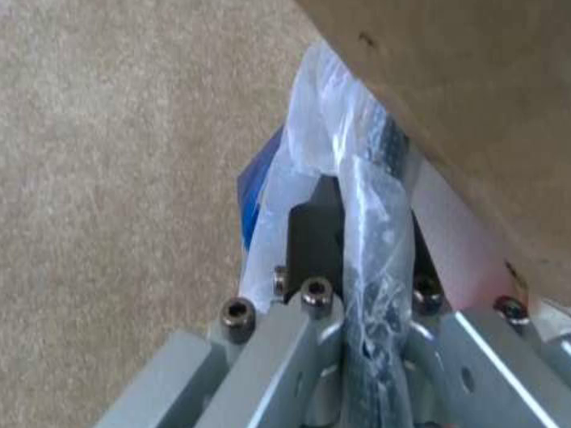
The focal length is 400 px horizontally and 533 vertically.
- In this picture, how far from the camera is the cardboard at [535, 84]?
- 6.0 centimeters
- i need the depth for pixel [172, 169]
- 45.9 centimeters
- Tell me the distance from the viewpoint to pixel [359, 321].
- 9.4 centimeters
